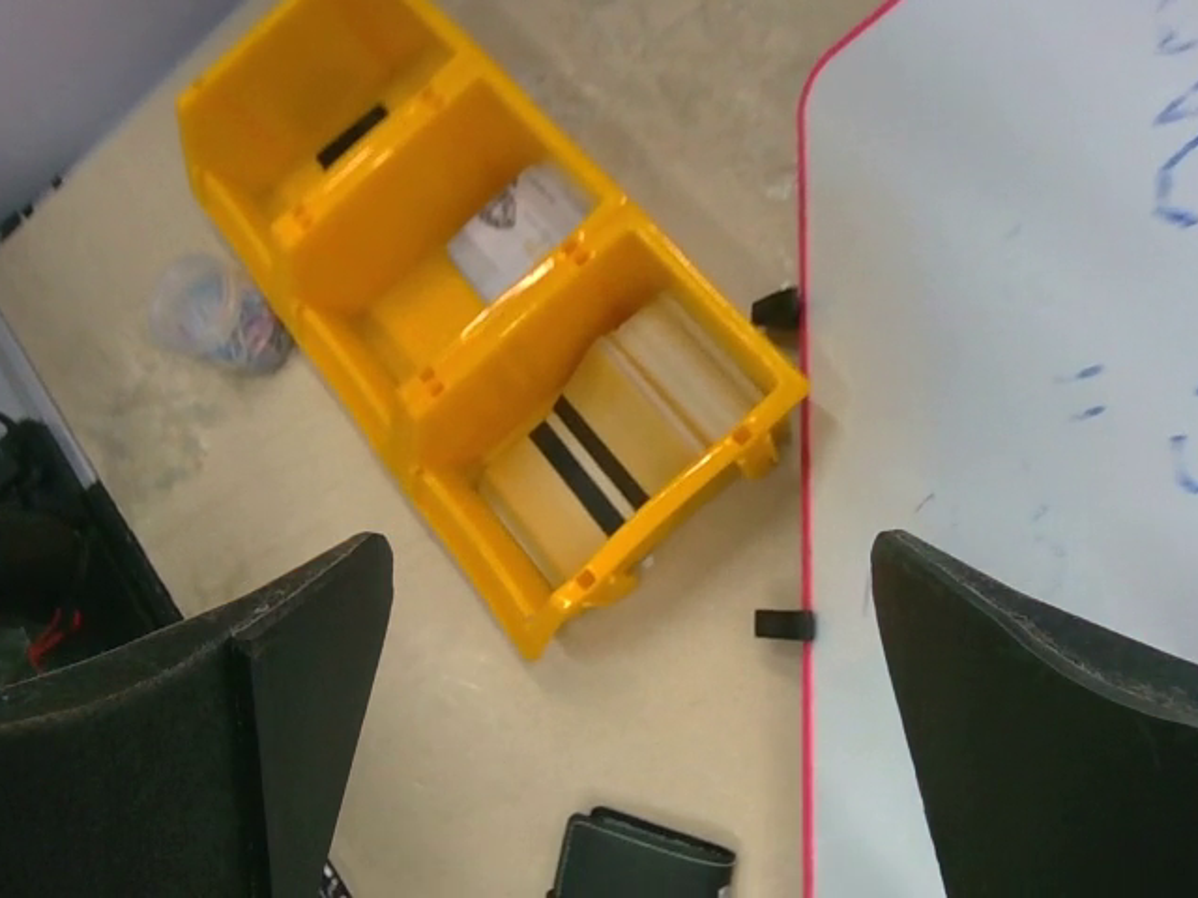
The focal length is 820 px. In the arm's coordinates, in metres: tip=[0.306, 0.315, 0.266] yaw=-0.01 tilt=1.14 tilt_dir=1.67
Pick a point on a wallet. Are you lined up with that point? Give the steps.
Wallet: at (631, 859)
Spot straight below the gripper: (757, 612)
Gap right in the picture ≈ -0.063 m
Gap up in the picture ≈ -0.112 m
Picture right, in the arm's axes = (cos(yaw), sin(yaw)) = (cos(-0.01), sin(-0.01)) = (1.000, -0.010)
Picture up, in the arm's axes = (-sin(yaw), cos(yaw)) = (0.010, 1.000)
Move = gap right × picture right + gap up × picture up = -0.063 × (1.000, -0.010) + (-0.112) × (0.010, 1.000) = (-0.064, -0.111) m
Target = tip + move = (0.306, 0.315) + (-0.064, -0.111) = (0.242, 0.204) m
Distance to move = √((-0.064)² + (-0.111)²) = 0.128 m
Lined up (within 0.02 m)? 0.128 ≥ 0.02, so no
